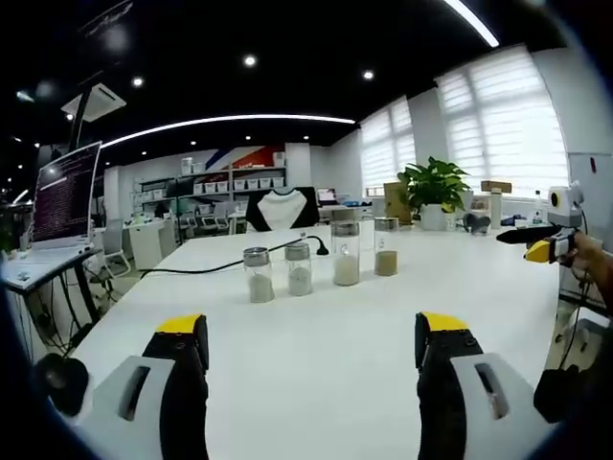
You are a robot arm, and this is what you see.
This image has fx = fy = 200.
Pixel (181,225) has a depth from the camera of 4.0 m.
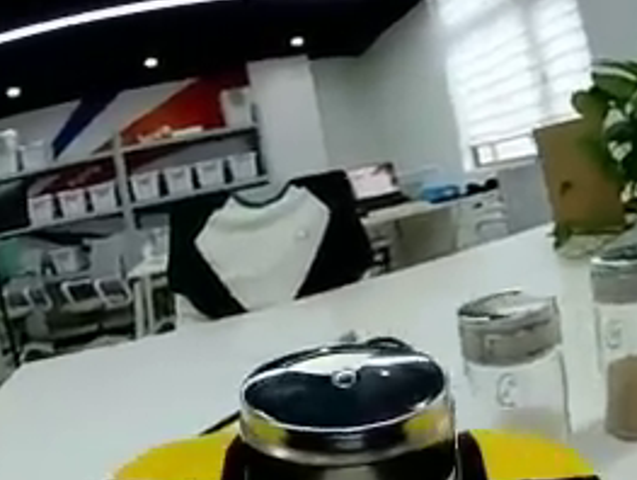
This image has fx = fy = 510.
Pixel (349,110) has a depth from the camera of 5.4 m.
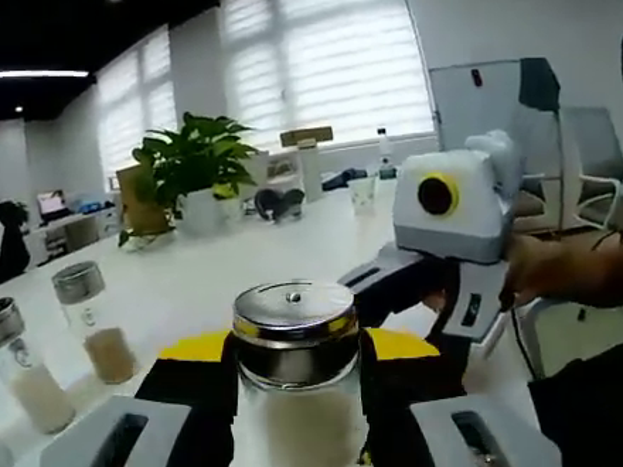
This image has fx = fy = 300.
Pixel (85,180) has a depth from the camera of 3.5 m.
